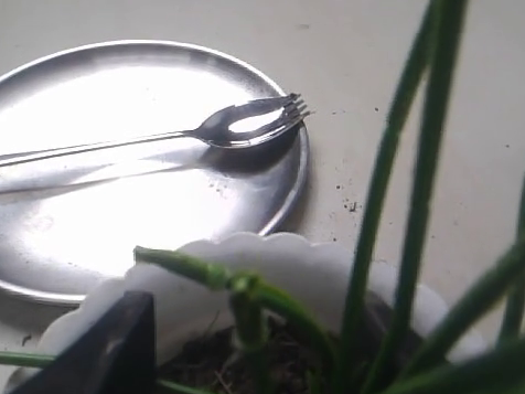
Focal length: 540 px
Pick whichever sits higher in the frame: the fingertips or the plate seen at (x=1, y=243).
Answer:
the plate seen at (x=1, y=243)
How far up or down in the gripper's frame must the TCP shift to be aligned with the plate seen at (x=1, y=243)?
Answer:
down 1.9 inches
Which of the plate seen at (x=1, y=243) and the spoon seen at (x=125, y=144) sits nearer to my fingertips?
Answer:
the plate
